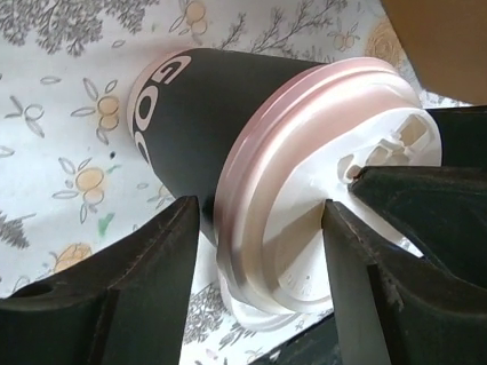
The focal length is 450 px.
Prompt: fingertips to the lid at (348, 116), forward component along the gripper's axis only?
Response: about 11mm

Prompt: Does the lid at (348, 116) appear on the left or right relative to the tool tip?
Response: right

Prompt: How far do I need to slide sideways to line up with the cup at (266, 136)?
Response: right by 2mm

